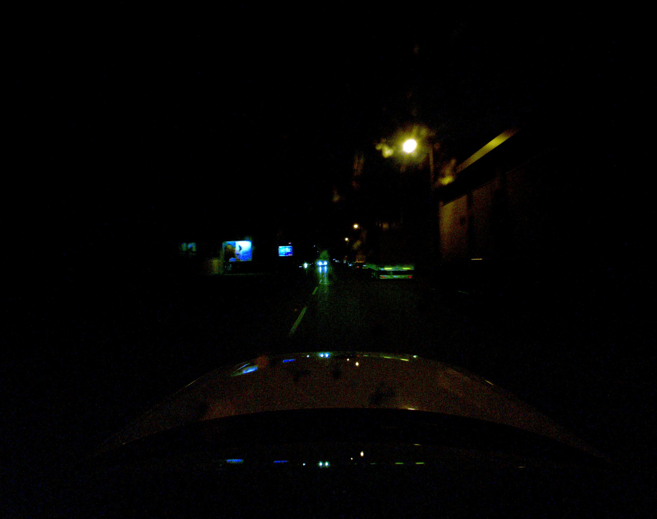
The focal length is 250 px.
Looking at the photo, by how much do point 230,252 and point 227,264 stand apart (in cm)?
391

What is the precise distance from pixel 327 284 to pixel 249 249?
1944 cm

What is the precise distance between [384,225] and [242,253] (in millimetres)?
25445

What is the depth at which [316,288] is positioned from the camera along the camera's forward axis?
12.9m

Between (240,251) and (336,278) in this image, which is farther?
(240,251)

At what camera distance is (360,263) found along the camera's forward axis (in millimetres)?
35872

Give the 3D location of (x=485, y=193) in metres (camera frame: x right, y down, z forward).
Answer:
(9.57, -3.97, 15.43)

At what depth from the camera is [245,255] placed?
3155cm

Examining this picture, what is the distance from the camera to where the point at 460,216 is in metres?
18.6

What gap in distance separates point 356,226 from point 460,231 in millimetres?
42389

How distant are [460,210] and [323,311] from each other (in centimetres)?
1590

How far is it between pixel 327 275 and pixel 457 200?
1306 cm

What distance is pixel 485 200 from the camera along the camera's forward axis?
15.5 meters

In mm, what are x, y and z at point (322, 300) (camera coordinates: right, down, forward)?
(-395, 1557, 9228)

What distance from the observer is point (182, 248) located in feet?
80.5

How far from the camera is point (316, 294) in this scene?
35.8ft

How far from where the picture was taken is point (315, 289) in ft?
41.2

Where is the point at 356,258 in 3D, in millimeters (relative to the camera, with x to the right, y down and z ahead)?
(3063, 36, 32621)

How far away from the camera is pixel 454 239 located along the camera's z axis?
769 inches
